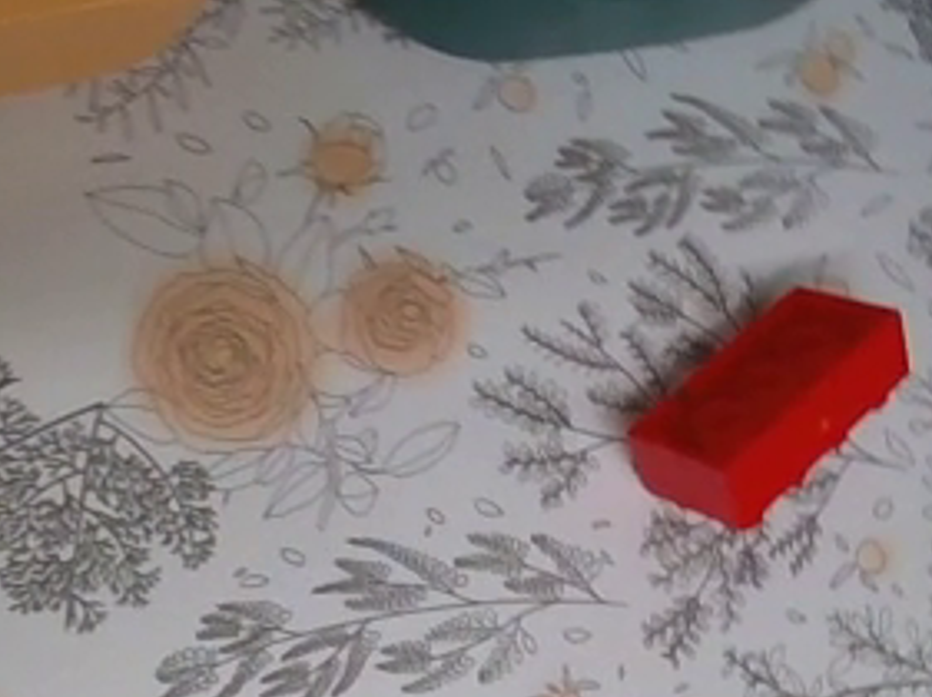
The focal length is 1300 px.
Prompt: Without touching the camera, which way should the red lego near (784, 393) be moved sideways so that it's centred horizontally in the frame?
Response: Left.

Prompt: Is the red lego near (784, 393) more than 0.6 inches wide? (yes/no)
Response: Yes.

